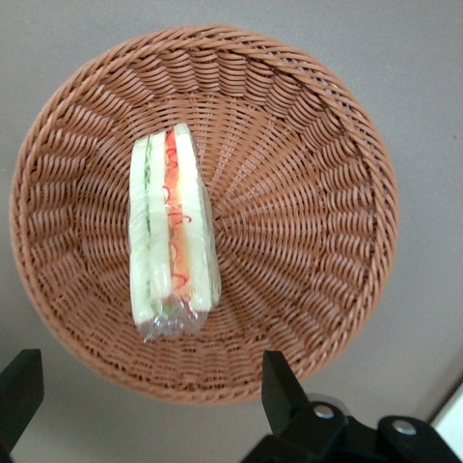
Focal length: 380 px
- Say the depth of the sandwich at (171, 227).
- Roughly 23.8 centimetres from the viewpoint.
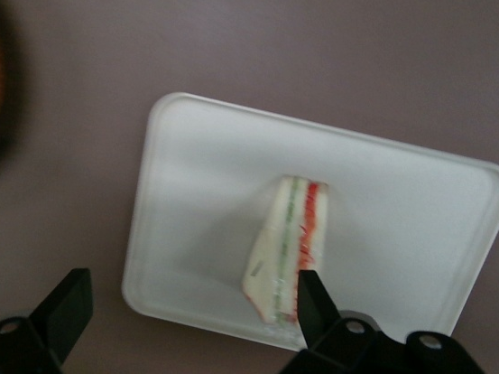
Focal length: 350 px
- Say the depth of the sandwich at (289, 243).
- Roughly 35.4 centimetres from the viewpoint.
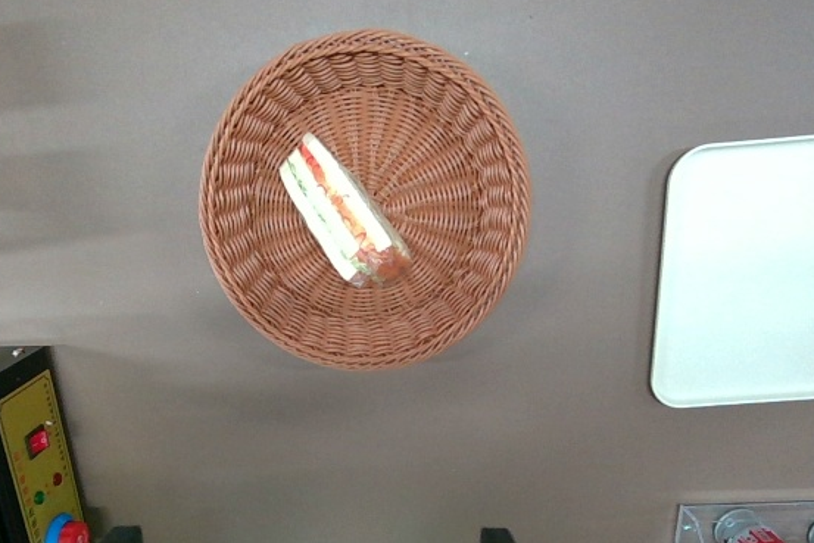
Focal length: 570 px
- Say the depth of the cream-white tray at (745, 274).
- Roughly 56.6 centimetres from the viewpoint.
